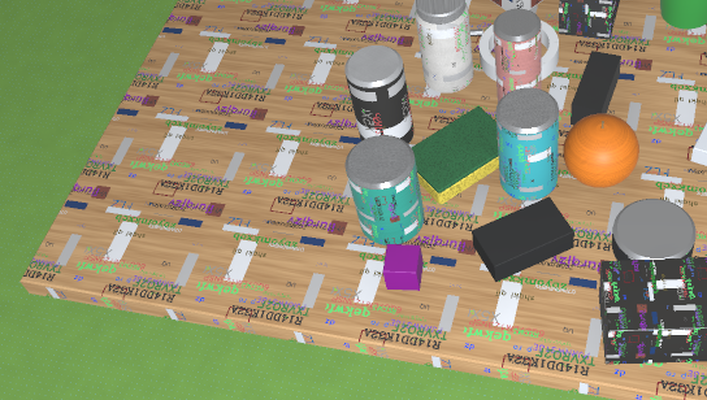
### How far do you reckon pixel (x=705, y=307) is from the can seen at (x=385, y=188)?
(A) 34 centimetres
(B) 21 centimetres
A

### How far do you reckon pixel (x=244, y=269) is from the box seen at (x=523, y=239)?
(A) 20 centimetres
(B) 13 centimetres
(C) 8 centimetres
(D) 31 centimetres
D

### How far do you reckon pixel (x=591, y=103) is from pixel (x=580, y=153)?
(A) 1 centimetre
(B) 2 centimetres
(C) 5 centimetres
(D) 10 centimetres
D

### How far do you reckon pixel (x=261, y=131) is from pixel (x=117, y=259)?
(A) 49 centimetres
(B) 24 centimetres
B

